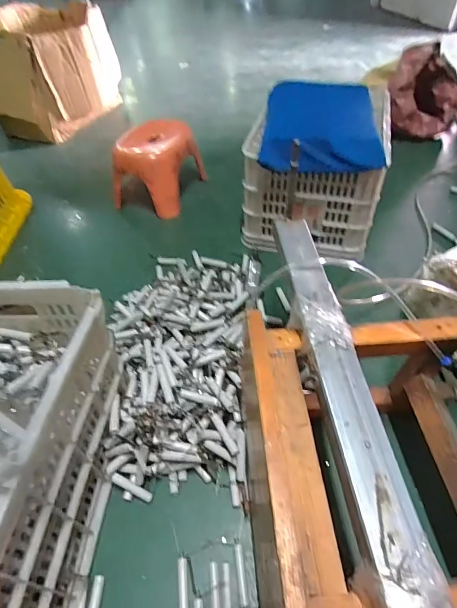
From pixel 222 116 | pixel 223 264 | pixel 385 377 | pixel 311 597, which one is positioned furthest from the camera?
pixel 222 116

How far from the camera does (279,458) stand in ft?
1.351

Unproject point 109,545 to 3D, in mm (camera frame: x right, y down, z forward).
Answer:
(-193, 391, 610)

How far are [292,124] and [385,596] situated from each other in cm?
94.8

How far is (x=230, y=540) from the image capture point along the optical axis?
610 mm

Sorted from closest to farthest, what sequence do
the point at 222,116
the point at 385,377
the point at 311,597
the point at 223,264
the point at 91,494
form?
the point at 311,597 → the point at 91,494 → the point at 385,377 → the point at 223,264 → the point at 222,116

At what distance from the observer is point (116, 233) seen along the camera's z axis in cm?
121.0

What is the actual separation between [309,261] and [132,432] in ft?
1.376

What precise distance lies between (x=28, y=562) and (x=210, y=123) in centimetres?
192.7

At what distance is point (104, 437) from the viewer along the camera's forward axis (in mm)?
656

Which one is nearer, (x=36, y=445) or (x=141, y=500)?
(x=36, y=445)

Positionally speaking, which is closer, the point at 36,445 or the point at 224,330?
the point at 36,445

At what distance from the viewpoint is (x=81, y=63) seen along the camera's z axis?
152.6 centimetres

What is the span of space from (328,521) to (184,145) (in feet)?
3.587

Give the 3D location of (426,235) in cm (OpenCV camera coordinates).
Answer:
(58.4, -20.2, 111.1)

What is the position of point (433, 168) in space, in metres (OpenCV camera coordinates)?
(0.774, -0.514, 1.425)

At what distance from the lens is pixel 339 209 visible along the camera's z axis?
3.140 feet

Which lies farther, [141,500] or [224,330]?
[224,330]

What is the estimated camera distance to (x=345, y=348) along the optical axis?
49.8cm

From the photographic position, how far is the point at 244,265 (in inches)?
40.29

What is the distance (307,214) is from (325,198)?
63mm

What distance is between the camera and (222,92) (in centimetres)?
220.4

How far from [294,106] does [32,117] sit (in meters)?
1.174
